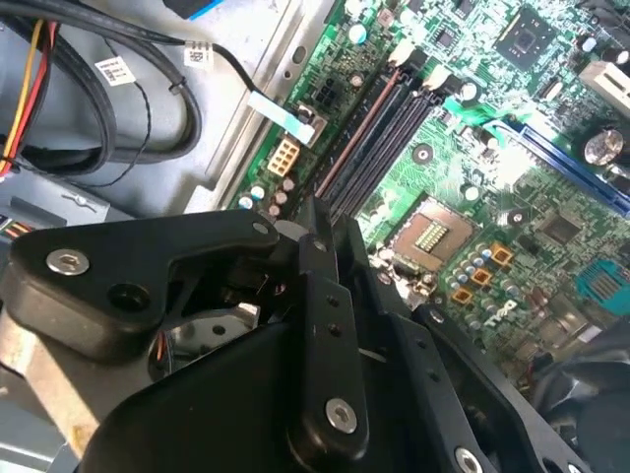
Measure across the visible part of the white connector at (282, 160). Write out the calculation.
Physical size ≈ 2.0 cm
Edges: (274, 174), (293, 143)
Size in pixels = √((293 - 274)² + (174 - 143)²) = 36 px
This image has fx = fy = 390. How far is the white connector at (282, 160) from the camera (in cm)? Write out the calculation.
Distance = focal length × physical size / size in pixels = 390 × 2.0 / 36 = 21.7 cm
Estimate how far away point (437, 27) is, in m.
0.188
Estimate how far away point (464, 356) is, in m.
0.101
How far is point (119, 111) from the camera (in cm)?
22.1
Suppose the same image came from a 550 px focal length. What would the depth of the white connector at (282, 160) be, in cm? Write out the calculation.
Distance = focal length × physical size / size in pixels = 550 × 2.0 / 36 = 30.6 cm
